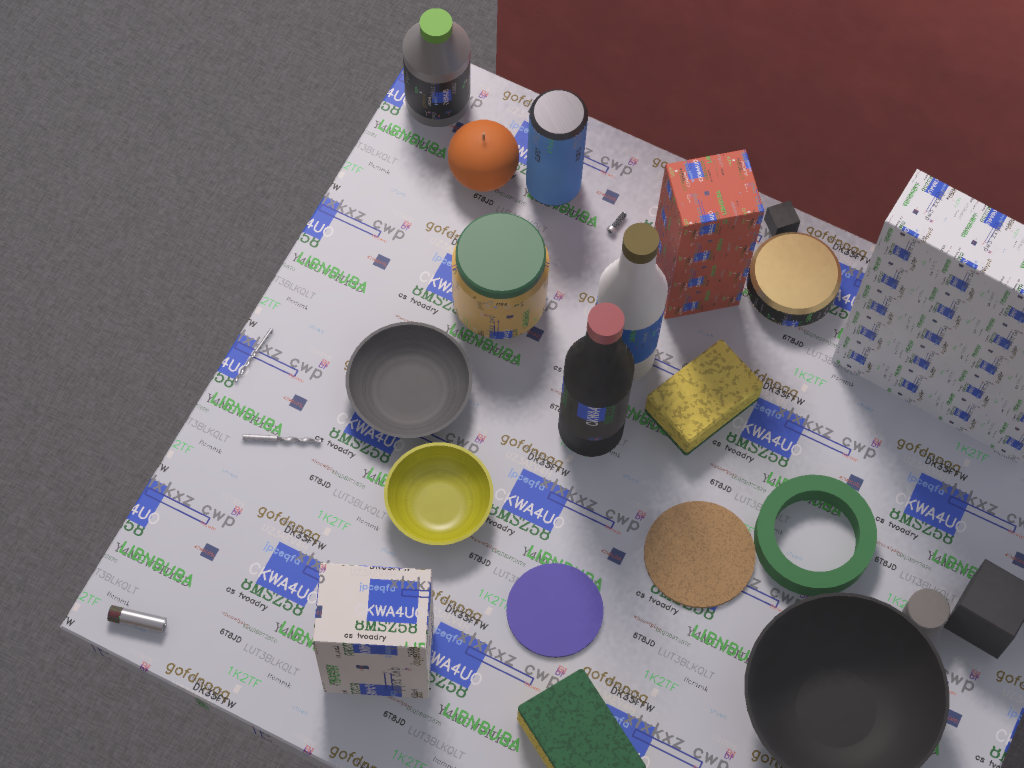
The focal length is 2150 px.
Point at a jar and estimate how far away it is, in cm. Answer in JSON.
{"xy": [500, 276], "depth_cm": 191.3}
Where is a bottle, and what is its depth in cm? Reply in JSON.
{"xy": [637, 293], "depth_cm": 183.1}
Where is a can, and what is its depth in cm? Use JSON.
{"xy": [556, 146], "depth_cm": 194.2}
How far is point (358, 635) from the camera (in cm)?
172.1
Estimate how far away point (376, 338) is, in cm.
196.7
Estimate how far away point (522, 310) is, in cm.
194.4
